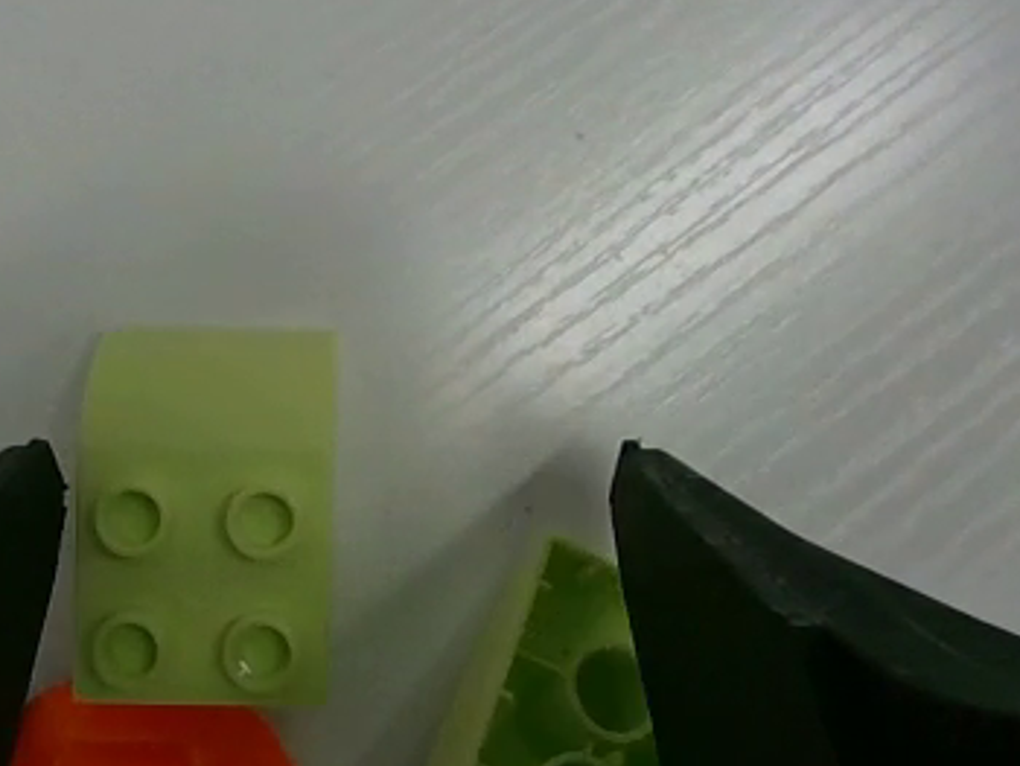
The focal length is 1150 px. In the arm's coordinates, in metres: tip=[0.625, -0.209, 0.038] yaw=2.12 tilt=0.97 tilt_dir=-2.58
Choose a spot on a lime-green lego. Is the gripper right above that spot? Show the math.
Lime-green lego: at (208, 420)
Spot straight below the gripper: (332, 475)
Gap right in the image ≈ -0.015 m
Gap up in the image ≈ 0.007 m
Image right, in the arm's axes = (cos(yaw), sin(yaw)) = (cos(2.12), sin(2.12)) = (-0.522, 0.853)
Image up, in the arm's axes = (-sin(yaw), cos(yaw)) = (-0.853, -0.522)
Move = gap right × image right + gap up × image up = -0.015 × (-0.522, 0.853) + 0.007 × (-0.853, -0.522) = (0.002, -0.016) m
Goal = tip + move = (0.625, -0.209) + (0.002, -0.016) = (0.627, -0.225) m
Length of the move = √(0.002² + (-0.016)²) = 0.016 m
Lined up (within 0.02 m)? 0.016 < 0.02, so yes
